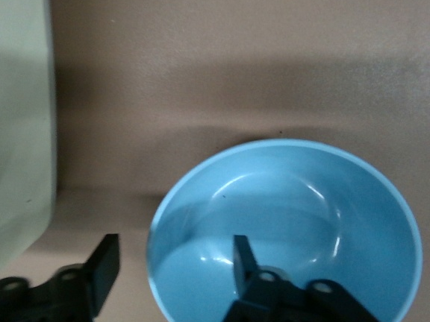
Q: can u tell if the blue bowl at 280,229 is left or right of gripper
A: Right
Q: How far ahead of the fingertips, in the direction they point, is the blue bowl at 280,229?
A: 2.5 centimeters
